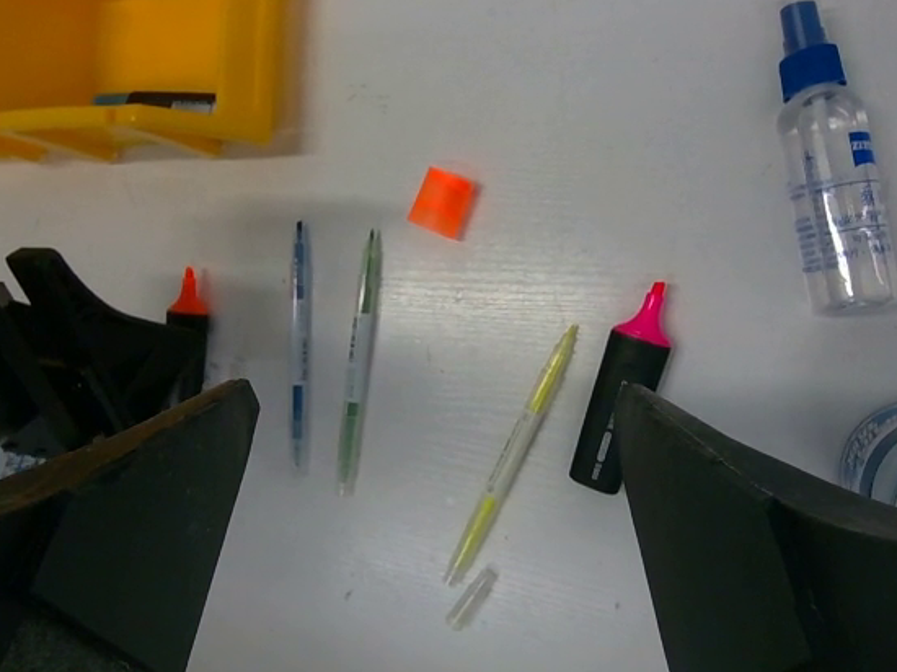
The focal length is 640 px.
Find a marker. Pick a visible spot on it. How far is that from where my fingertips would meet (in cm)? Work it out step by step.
Where the fingertips would meet: at (430, 399), depth ≈ 14.9 cm
Marker: at (635, 358), depth ≈ 28.4 cm
Forward = object depth − fingertip depth = 28.4 − 14.9 = 13.5 cm
Right of the fingertips ≈ 8.5 cm
Down from the fingertips ≈ -0.1 cm
Distance = √(forward² + right² + down²) = √(13.5² + 8.5² + (-0.1)²) = 16.0 cm
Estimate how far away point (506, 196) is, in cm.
32.3
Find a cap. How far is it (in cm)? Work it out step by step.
Position in the image: (447, 194)
Edge pixels: (432, 231), (455, 175)
Span in the image = √((455 − 432)² + (231 − 175)²) = 61 px
Physical span ≈ 3.0 cm
Depth = focal length × physical span / span in the image = 640 × 3.0 / 61 = 31.5 cm
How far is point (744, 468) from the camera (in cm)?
9.2
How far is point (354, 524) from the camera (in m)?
0.350
